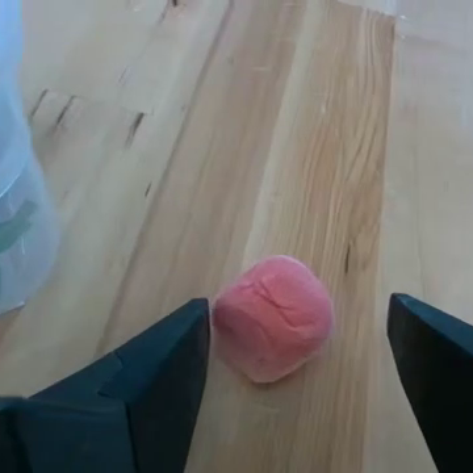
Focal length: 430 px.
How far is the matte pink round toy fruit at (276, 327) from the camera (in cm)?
11.5
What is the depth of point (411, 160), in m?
0.165
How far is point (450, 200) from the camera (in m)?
0.158
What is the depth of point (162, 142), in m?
0.154
